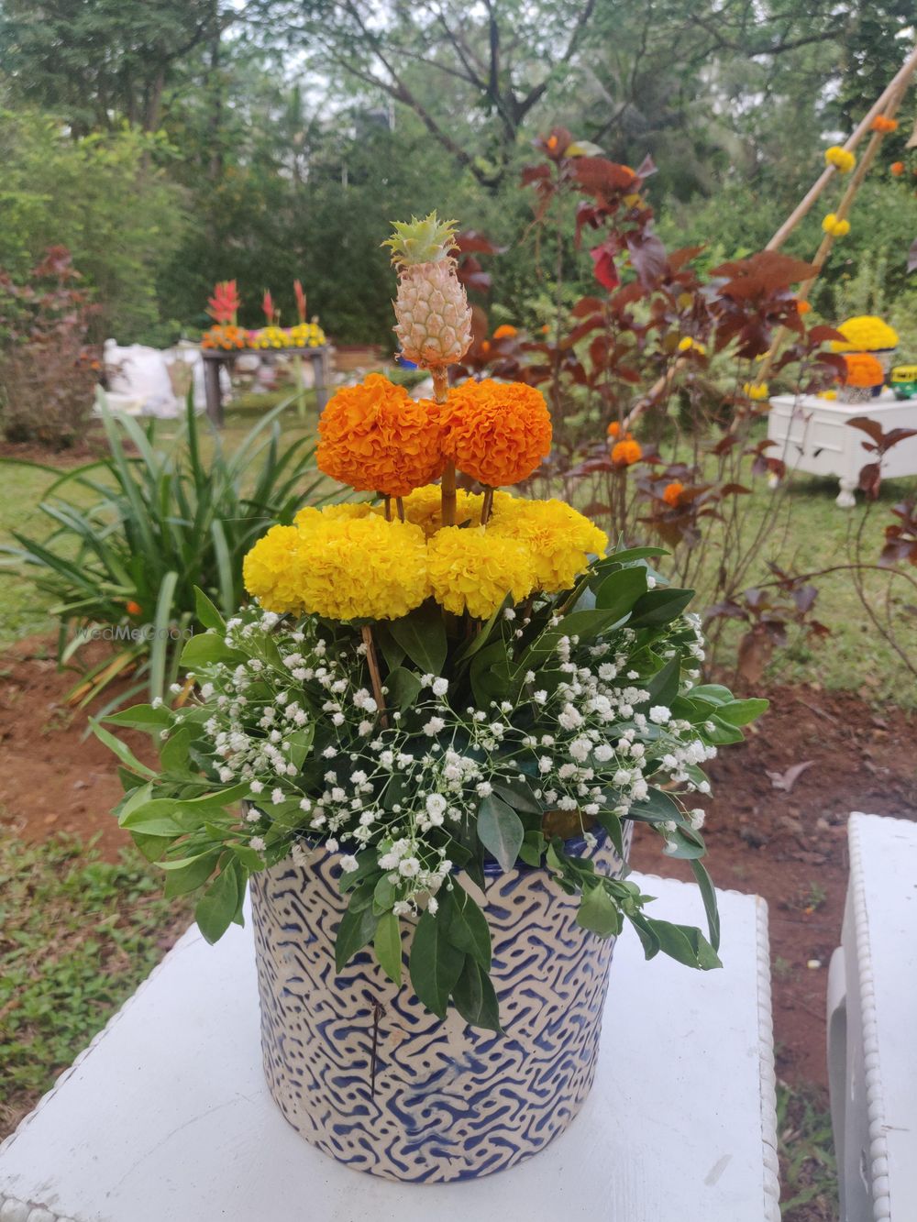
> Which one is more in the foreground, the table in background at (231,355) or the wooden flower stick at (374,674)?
The wooden flower stick
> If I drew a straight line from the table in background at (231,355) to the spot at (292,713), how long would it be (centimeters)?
424 cm
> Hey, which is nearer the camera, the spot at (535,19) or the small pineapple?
The small pineapple
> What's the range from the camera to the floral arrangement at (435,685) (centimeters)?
61 cm
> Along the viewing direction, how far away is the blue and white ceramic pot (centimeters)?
65 cm
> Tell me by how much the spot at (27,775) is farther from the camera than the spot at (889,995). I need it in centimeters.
85 cm
